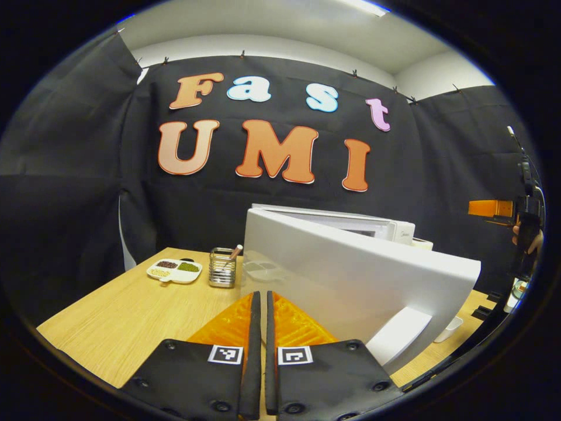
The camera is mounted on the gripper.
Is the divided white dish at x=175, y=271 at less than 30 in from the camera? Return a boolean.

true

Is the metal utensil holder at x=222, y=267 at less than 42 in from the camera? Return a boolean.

true

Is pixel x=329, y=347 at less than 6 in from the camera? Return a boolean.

true

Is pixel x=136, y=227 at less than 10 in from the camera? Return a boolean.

false

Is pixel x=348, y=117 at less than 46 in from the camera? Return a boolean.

true

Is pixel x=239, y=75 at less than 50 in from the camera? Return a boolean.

true

